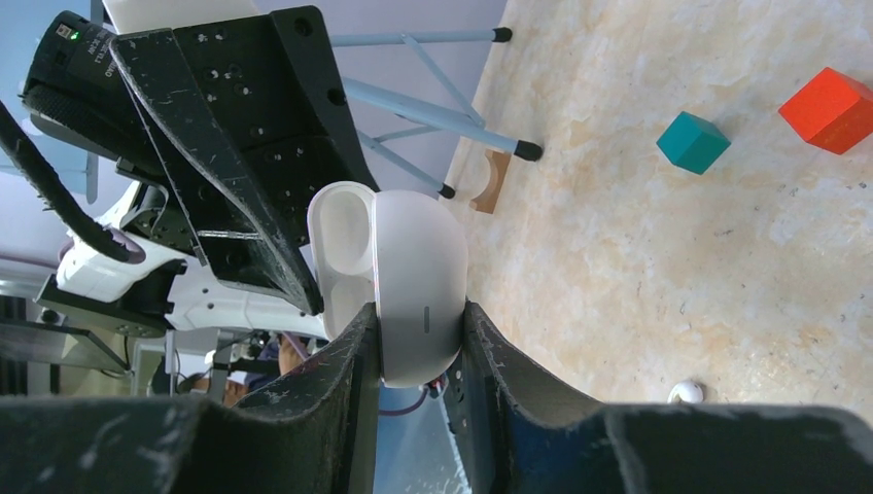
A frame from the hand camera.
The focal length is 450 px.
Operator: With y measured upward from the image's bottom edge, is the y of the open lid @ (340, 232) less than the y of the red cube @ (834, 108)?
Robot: yes
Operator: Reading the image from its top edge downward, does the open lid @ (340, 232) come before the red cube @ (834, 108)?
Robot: no
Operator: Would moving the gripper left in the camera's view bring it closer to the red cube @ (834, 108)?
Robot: no
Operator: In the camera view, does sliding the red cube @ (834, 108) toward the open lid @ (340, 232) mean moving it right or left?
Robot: left
